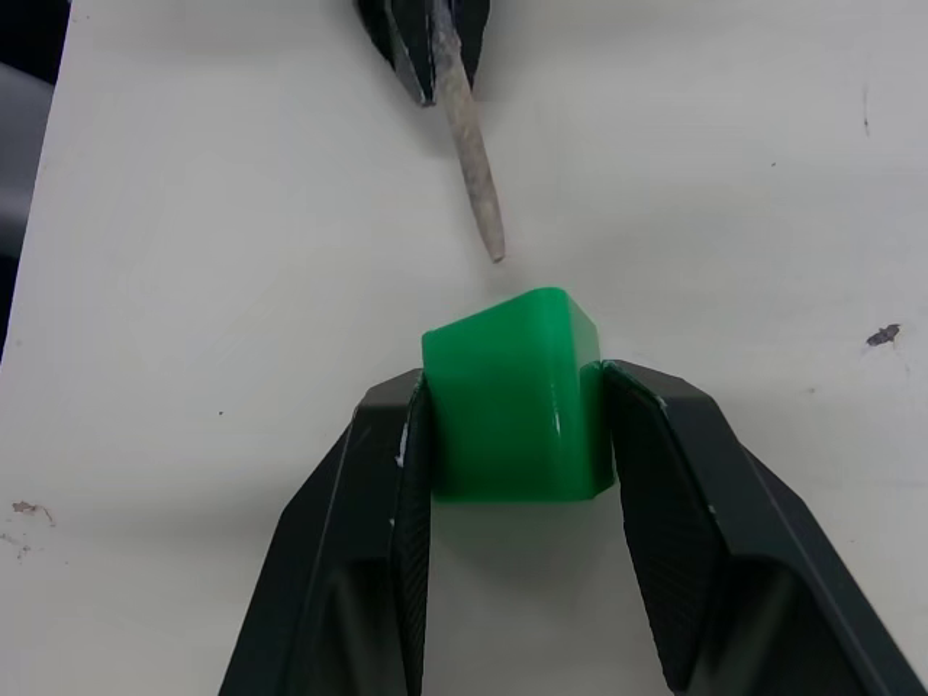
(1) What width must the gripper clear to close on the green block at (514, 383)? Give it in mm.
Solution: 26 millimeters.
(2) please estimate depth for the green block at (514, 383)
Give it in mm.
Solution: 81 millimeters.
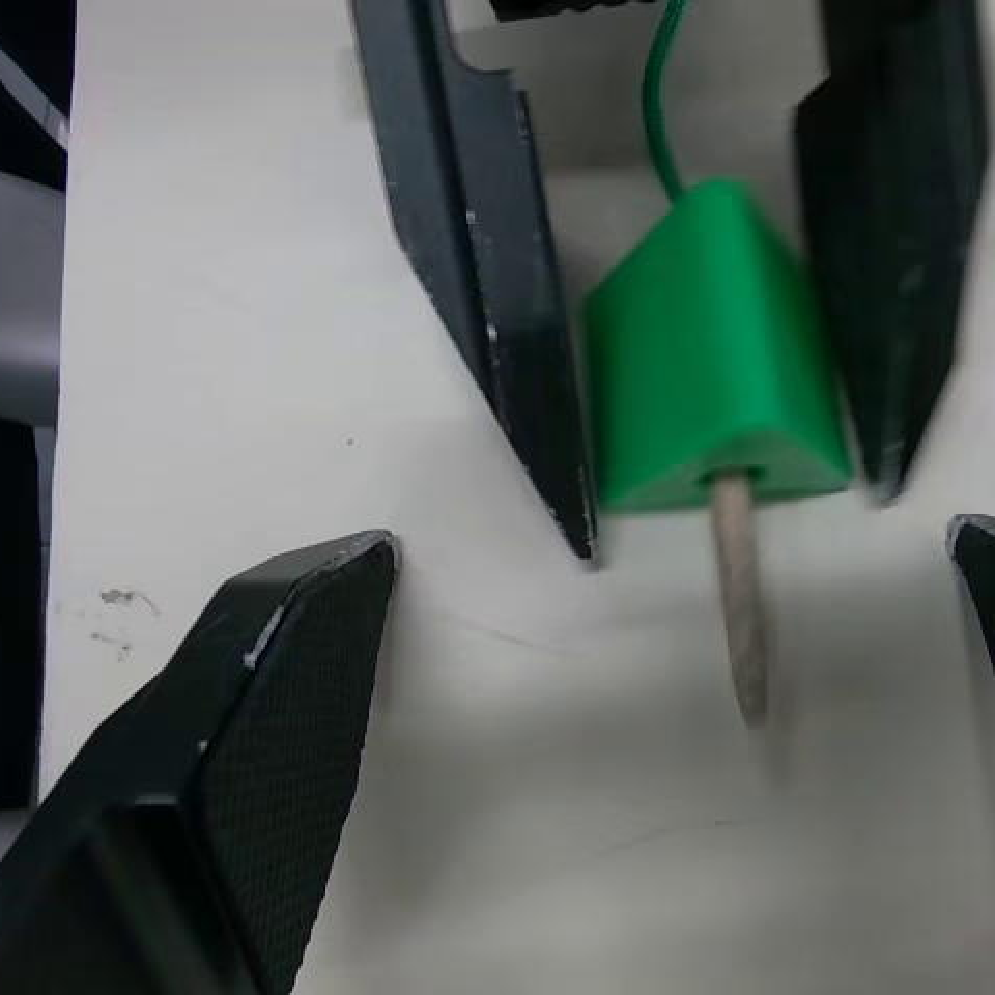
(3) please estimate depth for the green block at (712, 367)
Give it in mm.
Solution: 84 millimeters.
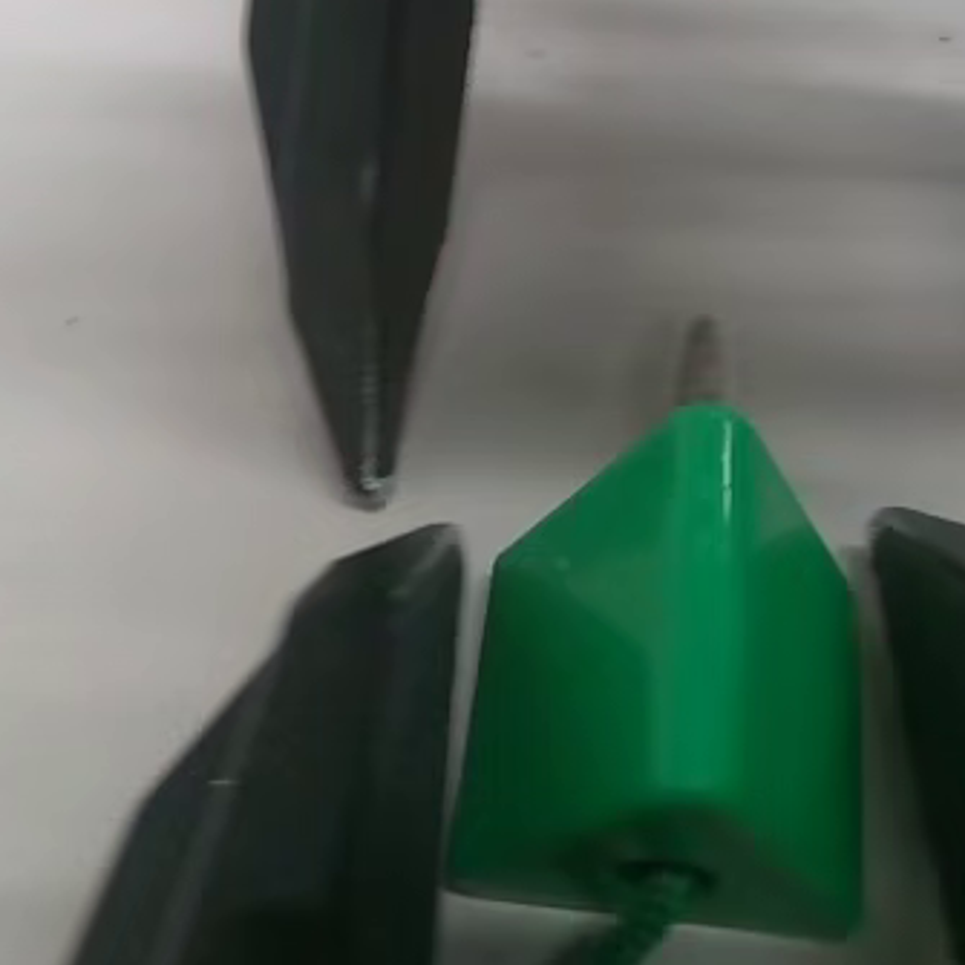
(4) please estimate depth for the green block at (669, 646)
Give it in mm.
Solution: 75 millimeters.
